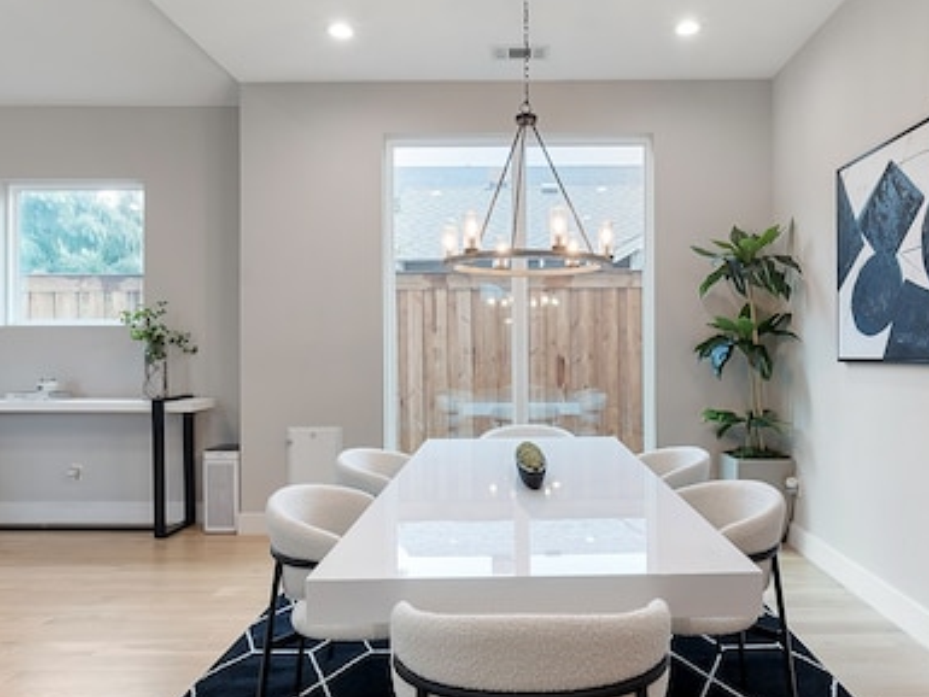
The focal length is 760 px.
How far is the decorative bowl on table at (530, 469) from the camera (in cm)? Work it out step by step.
Edge pixels: (526, 440), (536, 491)
True size ≈ 15.4 cm
Size in the image = sqrt((536 - 526)^2 + (491 - 440)^2) = 52 px
Depth = focal length * true size / size in the image = 760 * 15.4 / 52 = 225.1 cm
